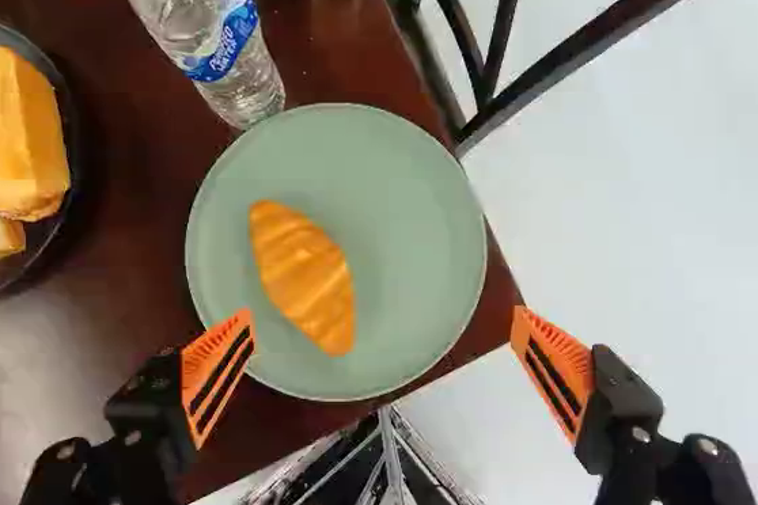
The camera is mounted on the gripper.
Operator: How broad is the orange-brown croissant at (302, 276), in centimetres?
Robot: 6.8 cm
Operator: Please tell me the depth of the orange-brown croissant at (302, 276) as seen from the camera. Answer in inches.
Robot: 9.8 in
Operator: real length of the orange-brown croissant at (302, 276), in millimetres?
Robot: 120 mm
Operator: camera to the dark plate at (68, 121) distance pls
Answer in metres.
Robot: 0.278 m
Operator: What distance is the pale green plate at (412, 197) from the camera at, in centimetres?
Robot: 29.4 cm
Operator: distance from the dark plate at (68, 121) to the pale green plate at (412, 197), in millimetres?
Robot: 308 mm
